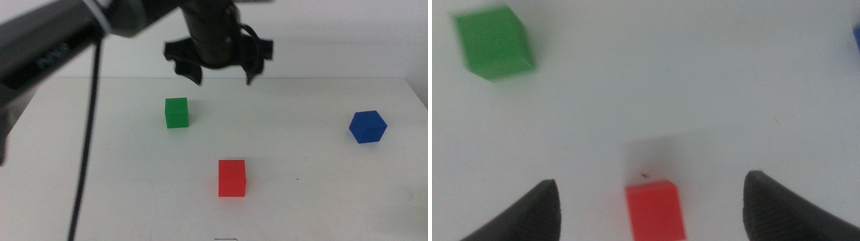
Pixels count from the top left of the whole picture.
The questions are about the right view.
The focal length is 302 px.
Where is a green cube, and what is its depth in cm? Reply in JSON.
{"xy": [494, 43], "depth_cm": 27.9}
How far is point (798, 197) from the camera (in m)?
0.094
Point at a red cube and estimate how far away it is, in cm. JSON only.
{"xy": [656, 211], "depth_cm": 26.1}
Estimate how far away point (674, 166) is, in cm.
33.2
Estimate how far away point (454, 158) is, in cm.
31.4
